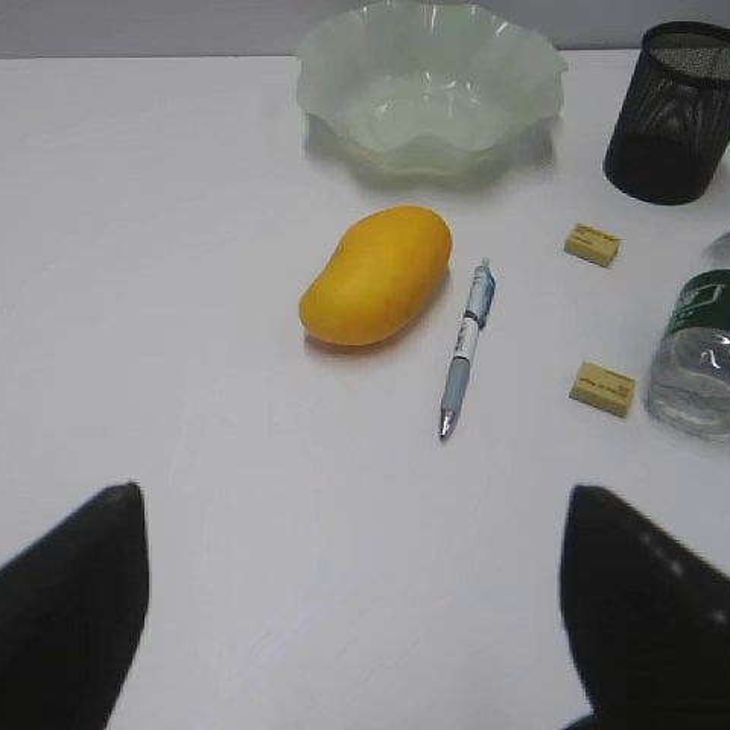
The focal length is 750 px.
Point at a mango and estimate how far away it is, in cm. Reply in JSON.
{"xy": [387, 266], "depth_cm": 43.7}
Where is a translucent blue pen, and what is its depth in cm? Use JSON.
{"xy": [481, 292], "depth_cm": 48.3}
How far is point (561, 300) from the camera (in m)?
0.491
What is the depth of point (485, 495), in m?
0.396
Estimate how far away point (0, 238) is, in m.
0.521
